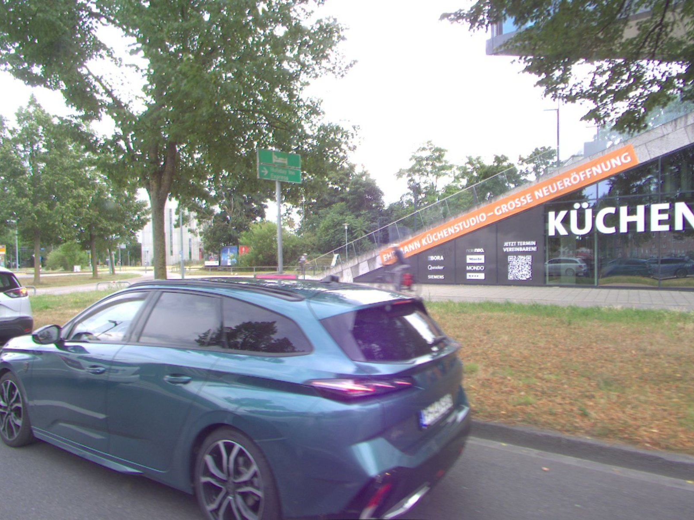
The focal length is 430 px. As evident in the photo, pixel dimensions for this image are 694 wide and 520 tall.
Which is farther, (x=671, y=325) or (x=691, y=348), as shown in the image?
(x=671, y=325)

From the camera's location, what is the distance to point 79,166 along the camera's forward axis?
30436mm

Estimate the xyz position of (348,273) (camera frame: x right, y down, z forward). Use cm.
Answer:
(12, 70, 2372)

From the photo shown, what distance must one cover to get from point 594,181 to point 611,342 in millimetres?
11397

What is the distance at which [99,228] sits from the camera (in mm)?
36896

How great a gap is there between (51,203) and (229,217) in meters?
33.6

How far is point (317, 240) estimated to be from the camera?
177 feet

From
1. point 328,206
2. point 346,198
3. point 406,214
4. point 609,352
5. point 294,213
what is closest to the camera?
point 609,352

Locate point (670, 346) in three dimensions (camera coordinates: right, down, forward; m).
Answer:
(5.07, 1.30, 6.33)

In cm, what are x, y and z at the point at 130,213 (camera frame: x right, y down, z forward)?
(-1887, -387, 3875)

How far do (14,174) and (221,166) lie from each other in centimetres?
2684

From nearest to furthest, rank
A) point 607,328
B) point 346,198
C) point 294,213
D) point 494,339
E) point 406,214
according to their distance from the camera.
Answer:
point 494,339 → point 607,328 → point 406,214 → point 346,198 → point 294,213

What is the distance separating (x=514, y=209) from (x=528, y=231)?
3.71 ft

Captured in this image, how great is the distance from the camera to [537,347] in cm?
656

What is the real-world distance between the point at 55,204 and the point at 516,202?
31.9 metres

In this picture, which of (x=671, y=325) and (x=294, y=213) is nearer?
(x=671, y=325)

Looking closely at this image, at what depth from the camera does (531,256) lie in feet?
57.2

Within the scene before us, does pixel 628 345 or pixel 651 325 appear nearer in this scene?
pixel 628 345

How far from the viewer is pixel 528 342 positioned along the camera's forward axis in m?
6.93

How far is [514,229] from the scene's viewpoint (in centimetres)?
1792

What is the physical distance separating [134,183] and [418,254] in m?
13.5

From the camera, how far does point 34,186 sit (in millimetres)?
28187

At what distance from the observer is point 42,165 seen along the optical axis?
96.5 ft
